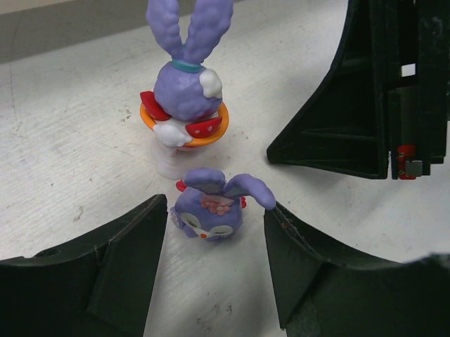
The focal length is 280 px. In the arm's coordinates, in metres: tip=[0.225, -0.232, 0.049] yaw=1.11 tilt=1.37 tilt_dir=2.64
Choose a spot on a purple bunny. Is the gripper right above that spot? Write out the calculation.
Purple bunny: at (188, 88)
Spot straight below the gripper: (214, 203)
Error right in the picture ≈ -0.020 m
Error up in the picture ≈ 0.045 m
Picture right, in the arm's axes = (cos(yaw), sin(yaw)) = (cos(1.11), sin(1.11)) = (0.445, 0.896)
Picture up, in the arm's axes = (-sin(yaw), cos(yaw)) = (-0.896, 0.445)
Move = error right · picture right + error up · picture up = -0.020 · (0.445, 0.896) + 0.045 · (-0.896, 0.445) = (-0.049, 0.002) m
Goal = tip + move = (0.225, -0.232) + (-0.049, 0.002) = (0.176, -0.230) m
Length of the move = √((-0.049)² + 0.002²) = 0.049 m
Lined up (within 0.02 m)? 0.049 ≥ 0.02, so no
